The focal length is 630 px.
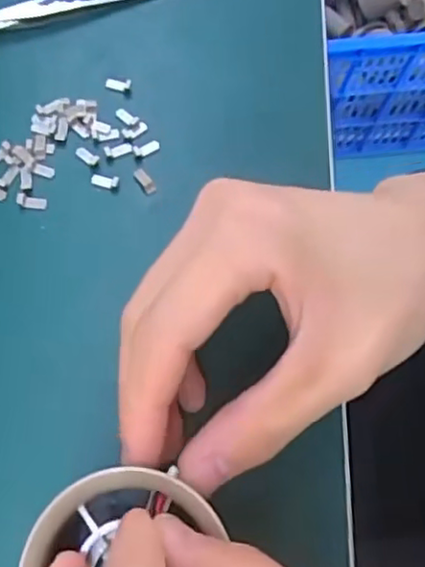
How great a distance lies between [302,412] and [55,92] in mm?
175

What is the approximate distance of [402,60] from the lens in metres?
0.842

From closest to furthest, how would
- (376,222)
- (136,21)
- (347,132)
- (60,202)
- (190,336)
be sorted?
(190,336)
(376,222)
(60,202)
(136,21)
(347,132)

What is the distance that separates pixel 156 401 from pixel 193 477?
0.086ft

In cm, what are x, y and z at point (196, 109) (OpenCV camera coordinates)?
(-0.7, -7.8, 27.6)

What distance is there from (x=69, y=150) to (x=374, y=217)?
0.441ft

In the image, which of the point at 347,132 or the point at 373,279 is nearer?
the point at 373,279

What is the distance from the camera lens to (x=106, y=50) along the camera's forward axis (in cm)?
27.7

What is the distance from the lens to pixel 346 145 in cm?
105.5

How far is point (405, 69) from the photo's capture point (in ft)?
2.871

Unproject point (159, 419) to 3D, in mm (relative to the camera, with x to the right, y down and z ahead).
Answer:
(-15, 38, 180)

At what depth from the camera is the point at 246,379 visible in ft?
0.756

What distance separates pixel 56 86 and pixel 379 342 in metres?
0.177

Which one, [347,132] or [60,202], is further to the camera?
[347,132]

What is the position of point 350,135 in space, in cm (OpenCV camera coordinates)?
(22.5, -24.4, 103.6)

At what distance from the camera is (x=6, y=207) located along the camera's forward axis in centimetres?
25.6

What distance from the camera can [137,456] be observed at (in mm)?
182

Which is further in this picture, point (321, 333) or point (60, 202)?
point (60, 202)

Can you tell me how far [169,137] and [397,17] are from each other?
779mm

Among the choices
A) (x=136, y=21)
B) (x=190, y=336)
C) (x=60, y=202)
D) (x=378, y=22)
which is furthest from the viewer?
(x=378, y=22)

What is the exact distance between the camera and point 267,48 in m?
0.287

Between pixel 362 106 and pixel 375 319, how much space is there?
2.710 feet

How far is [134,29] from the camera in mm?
282
